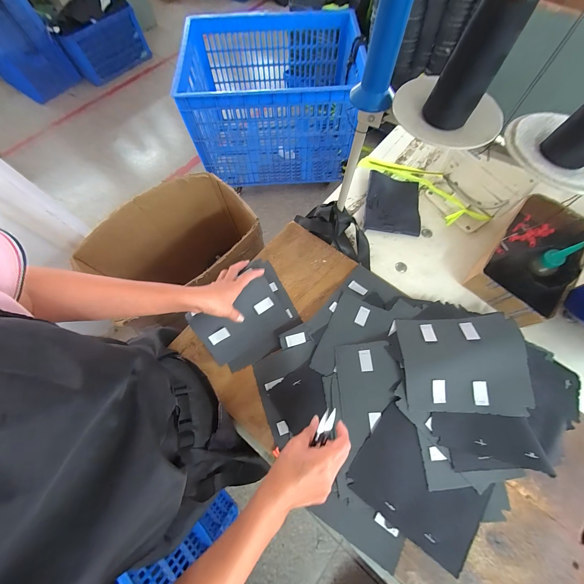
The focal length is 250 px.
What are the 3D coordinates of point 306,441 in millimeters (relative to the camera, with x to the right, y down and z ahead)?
(19, 202, 335)

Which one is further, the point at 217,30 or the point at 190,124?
the point at 217,30

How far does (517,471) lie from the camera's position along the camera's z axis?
40.6cm

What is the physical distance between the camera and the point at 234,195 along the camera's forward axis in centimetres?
90.3

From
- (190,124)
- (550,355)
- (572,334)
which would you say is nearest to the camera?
(550,355)

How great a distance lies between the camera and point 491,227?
0.595 m

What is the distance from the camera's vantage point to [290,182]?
5.135 feet

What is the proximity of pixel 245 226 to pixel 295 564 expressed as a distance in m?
1.354

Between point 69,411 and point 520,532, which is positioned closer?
point 69,411

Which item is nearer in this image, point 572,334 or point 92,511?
point 92,511

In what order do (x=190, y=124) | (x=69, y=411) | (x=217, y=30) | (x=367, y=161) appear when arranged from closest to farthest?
1. (x=69, y=411)
2. (x=367, y=161)
3. (x=190, y=124)
4. (x=217, y=30)

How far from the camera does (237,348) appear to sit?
0.479 meters

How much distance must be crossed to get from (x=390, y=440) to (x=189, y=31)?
1928 millimetres

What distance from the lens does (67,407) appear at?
158 mm

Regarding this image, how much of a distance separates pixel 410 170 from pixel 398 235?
8.27 inches

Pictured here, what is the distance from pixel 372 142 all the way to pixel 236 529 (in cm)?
90.0

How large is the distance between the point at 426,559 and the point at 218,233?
1.112 metres

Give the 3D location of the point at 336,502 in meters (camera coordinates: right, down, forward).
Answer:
(0.071, 0.332, 0.391)

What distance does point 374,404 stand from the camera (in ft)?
1.389

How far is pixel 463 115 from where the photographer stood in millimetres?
281

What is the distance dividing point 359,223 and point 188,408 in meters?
0.516

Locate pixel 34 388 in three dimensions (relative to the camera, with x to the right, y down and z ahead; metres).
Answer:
(-0.154, 0.058, 0.148)

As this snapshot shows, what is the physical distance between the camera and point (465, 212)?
57.5cm
